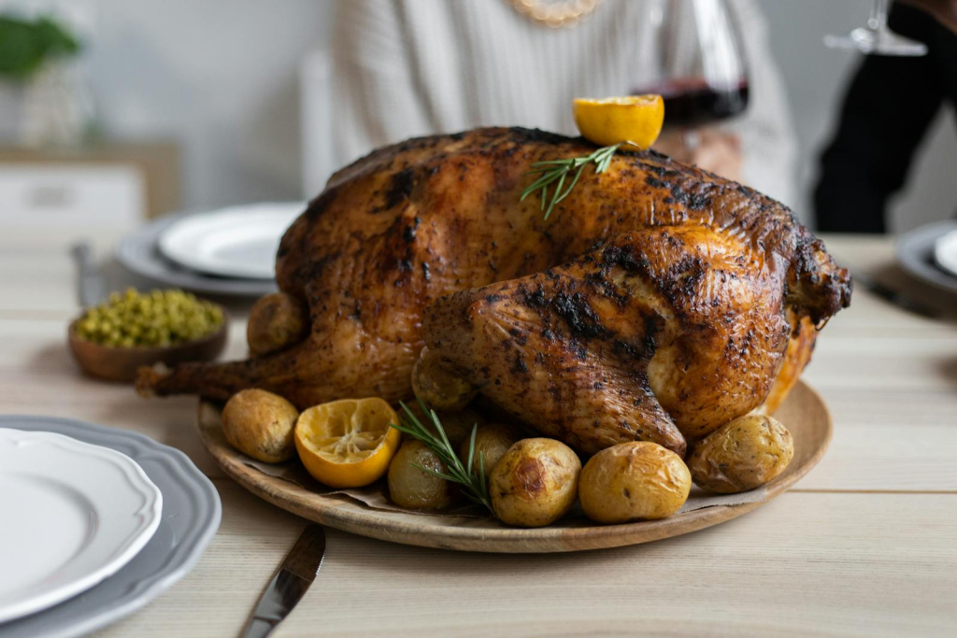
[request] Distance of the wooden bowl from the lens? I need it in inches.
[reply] Approximately 37.9 inches
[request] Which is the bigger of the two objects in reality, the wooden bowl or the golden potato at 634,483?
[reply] The wooden bowl
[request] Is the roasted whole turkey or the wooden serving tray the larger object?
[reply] The roasted whole turkey
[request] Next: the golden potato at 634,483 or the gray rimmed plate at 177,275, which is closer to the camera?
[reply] The golden potato
